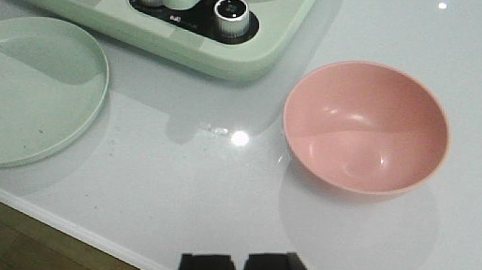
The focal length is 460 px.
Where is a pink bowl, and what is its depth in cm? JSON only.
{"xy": [366, 128], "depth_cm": 43.1}
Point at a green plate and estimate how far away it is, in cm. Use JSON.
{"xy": [21, 84], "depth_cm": 46.9}
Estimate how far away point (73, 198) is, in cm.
40.8
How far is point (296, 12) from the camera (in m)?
0.45
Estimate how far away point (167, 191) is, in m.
0.41
